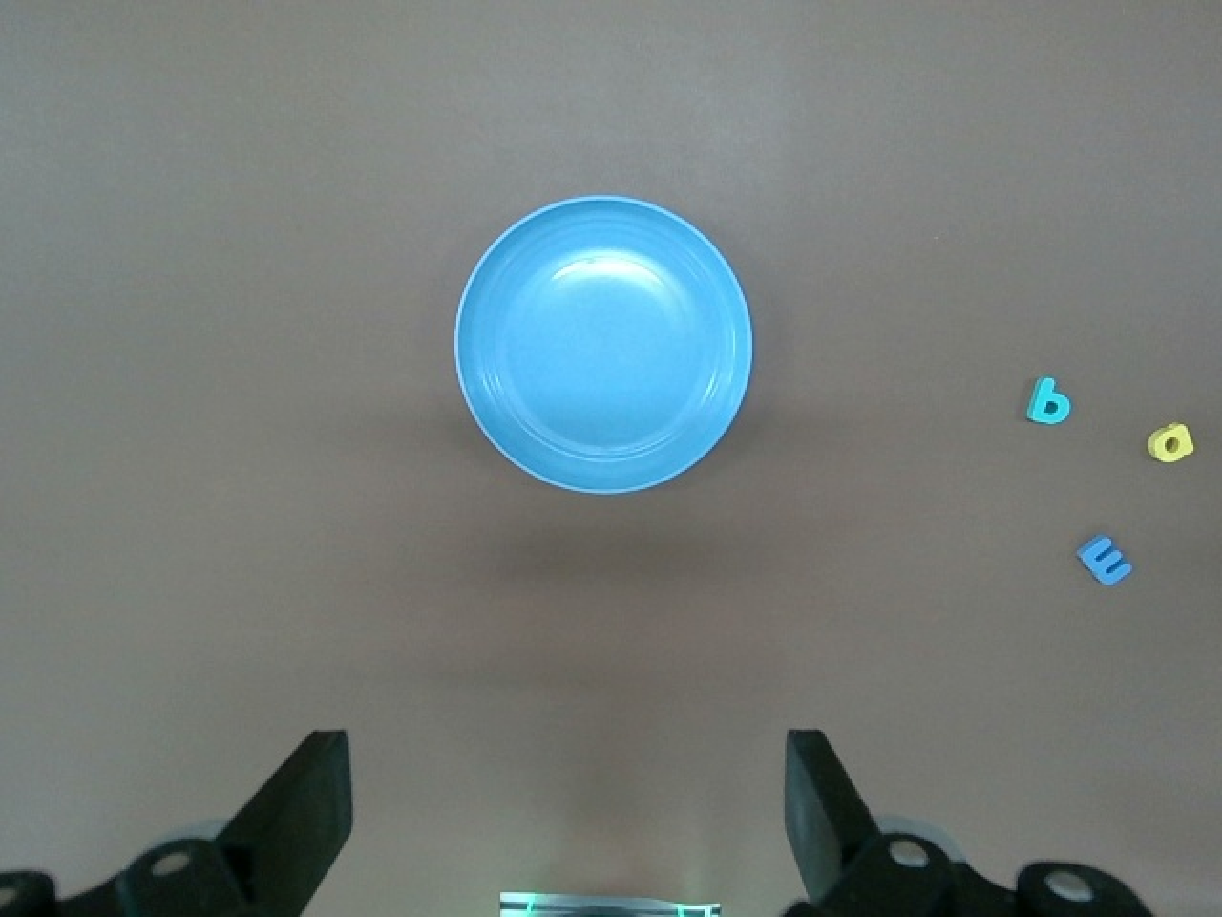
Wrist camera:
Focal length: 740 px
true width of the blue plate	19.6 cm.
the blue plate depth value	50.5 cm.
